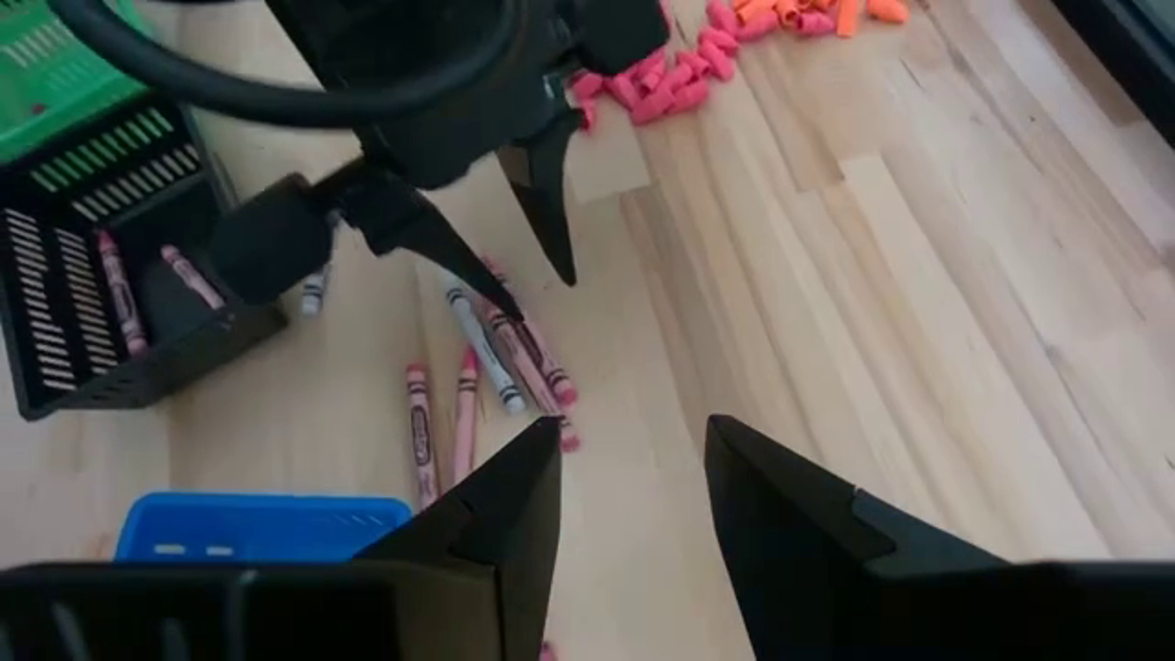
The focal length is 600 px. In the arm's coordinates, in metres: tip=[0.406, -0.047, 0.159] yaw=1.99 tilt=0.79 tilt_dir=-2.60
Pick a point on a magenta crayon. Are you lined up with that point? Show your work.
Magenta crayon: at (112, 263)
Spot straight below the gripper: (651, 533)
Gap right in the image ~ -0.294 m
Gap up in the image ~ 0.144 m
Image right, in the arm's axes = (cos(yaw), sin(yaw)) = (cos(1.99), sin(1.99)) = (-0.407, 0.913)
Image up, in the arm's axes = (-sin(yaw), cos(yaw)) = (-0.913, -0.407)
Move = gap right * image right + gap up * image up = -0.294 * (-0.407, 0.913) + 0.144 * (-0.913, -0.407) = (-0.012, -0.327) m
Target = tip + move = (0.406, -0.047) + (-0.012, -0.327) = (0.394, -0.374) m
Length of the move = sqrt((-0.012)**2 + (-0.327)**2) = 0.327 m
Lined up (within 0.02 m)? 0.327 >= 0.02, so no
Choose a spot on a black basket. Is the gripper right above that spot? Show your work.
Black basket: at (120, 177)
Spot straight below the gripper: (651, 533)
Gap right in the image ~ -0.290 m
Gap up in the image ~ 0.189 m
Image right, in the arm's axes = (cos(yaw), sin(yaw)) = (cos(1.99), sin(1.99)) = (-0.407, 0.913)
Image up, in the arm's axes = (-sin(yaw), cos(yaw)) = (-0.913, -0.407)
Move = gap right * image right + gap up * image up = -0.290 * (-0.407, 0.913) + 0.189 * (-0.913, -0.407) = (-0.055, -0.342) m
Target = tip + move = (0.406, -0.047) + (-0.055, -0.342) = (0.351, -0.389) m
Length of the move = sqrt((-0.055)**2 + (-0.342)**2) = 0.346 m
Lined up (within 0.02 m)? 0.346 >= 0.02, so no
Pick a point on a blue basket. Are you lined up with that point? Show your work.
Blue basket: at (186, 526)
Spot straight below the gripper: (651, 533)
Gap right in the image ~ -0.184 m
Gap up in the image ~ -0.001 m
Image right, in the arm's axes = (cos(yaw), sin(yaw)) = (cos(1.99), sin(1.99)) = (-0.407, 0.913)
Image up, in the arm's axes = (-sin(yaw), cos(yaw)) = (-0.913, -0.407)
Move = gap right * image right + gap up * image up = -0.184 * (-0.407, 0.913) + (-0.001) * (-0.913, -0.407) = (0.076, -0.168) m
Target = tip + move = (0.406, -0.047) + (0.076, -0.168) = (0.482, -0.215) m
Length of the move = sqrt(0.076**2 + (-0.168)**2) = 0.184 m
Lined up (within 0.02 m)? 0.184 >= 0.02, so no
